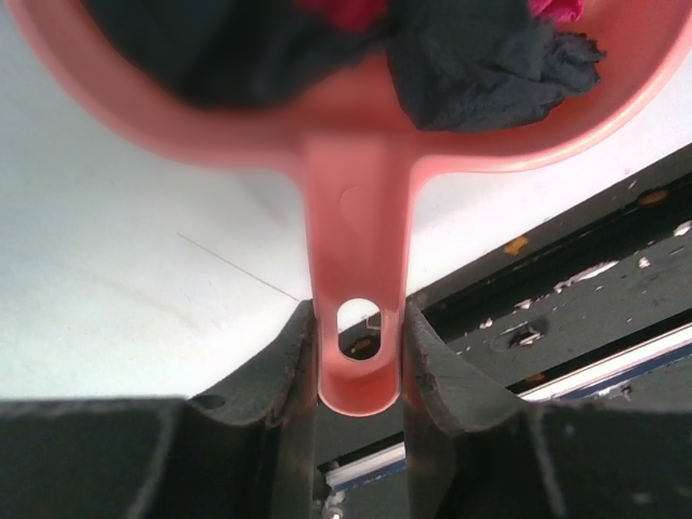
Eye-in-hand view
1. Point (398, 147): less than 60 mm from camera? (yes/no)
no
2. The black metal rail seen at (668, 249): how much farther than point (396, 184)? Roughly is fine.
~55 mm
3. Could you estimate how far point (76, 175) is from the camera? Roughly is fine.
~170 mm
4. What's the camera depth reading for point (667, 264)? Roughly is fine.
~170 mm
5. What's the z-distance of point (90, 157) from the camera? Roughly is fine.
~166 mm
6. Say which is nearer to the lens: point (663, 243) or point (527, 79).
point (527, 79)
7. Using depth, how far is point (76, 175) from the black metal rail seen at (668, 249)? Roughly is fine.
~219 mm
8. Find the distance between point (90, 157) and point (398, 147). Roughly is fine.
~117 mm
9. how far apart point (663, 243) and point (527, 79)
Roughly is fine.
~111 mm
